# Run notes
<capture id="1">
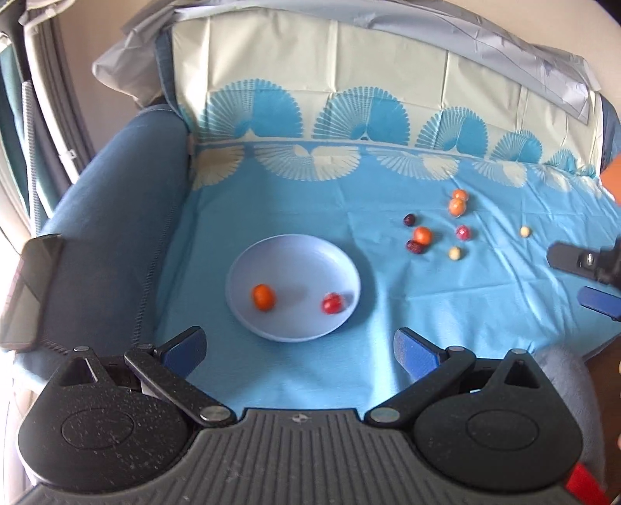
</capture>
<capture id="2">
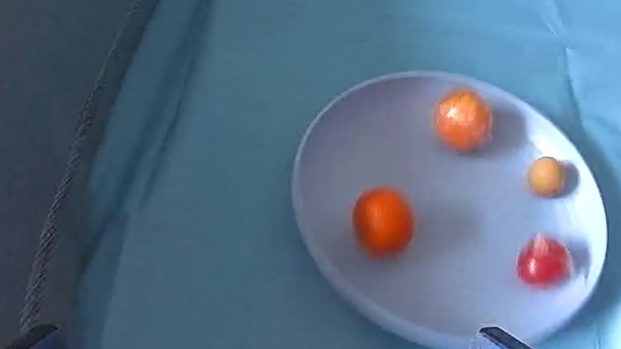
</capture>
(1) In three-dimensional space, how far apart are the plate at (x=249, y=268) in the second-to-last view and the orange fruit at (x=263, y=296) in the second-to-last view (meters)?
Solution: Roughly 0.068 m in a straight line.
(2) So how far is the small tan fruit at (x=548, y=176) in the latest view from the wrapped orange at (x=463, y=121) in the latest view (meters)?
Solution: Estimated: 0.064 m.
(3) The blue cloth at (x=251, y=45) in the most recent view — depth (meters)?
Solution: Estimated at 0.425 m.
